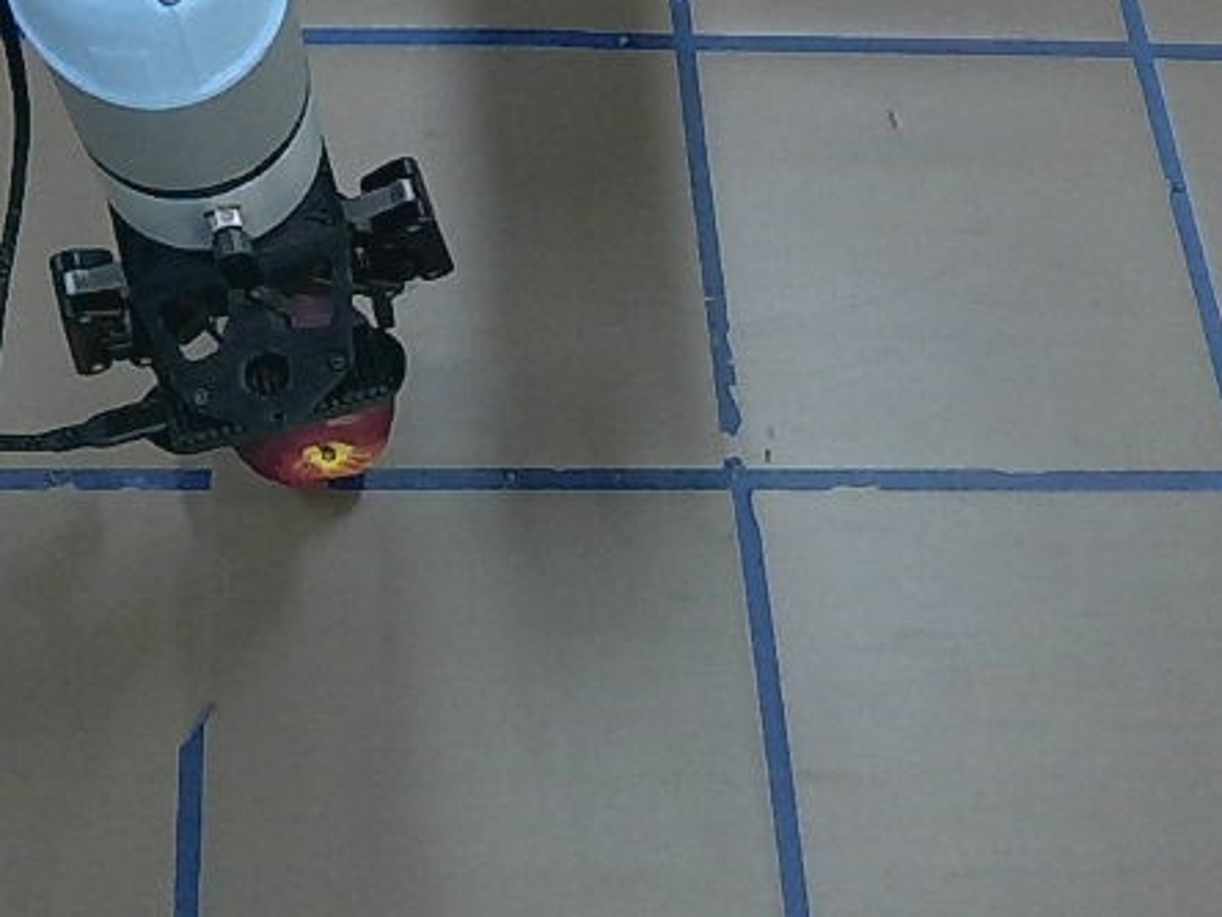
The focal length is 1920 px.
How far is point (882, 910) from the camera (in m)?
0.774
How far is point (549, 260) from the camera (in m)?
0.912
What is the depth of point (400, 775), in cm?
79.4
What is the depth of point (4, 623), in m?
0.817
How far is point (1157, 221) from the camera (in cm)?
94.3
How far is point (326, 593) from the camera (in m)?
0.829
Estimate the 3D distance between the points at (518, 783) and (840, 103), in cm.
38.1
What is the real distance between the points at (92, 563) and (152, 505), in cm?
3.6
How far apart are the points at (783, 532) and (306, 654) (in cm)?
21.9
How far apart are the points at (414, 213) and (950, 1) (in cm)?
43.1
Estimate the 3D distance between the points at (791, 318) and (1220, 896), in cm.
29.9
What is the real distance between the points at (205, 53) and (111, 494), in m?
0.373
